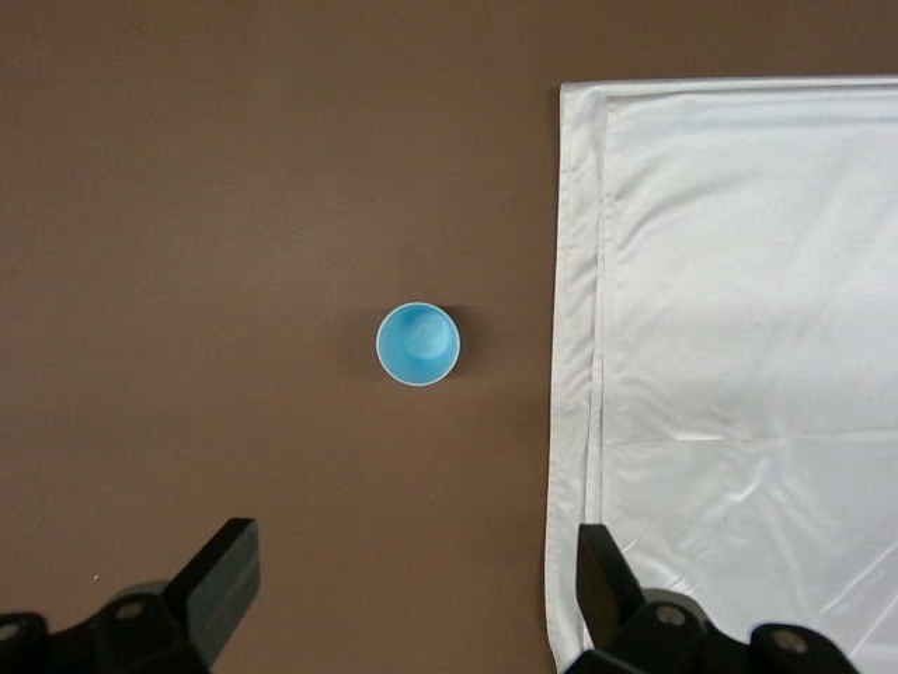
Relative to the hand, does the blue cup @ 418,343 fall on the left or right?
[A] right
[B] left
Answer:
[B]
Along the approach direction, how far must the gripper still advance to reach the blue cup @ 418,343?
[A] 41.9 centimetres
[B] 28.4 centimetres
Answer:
[A]
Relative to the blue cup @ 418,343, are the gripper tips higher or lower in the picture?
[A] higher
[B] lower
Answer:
[B]
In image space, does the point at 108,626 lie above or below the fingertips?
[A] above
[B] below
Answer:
[B]
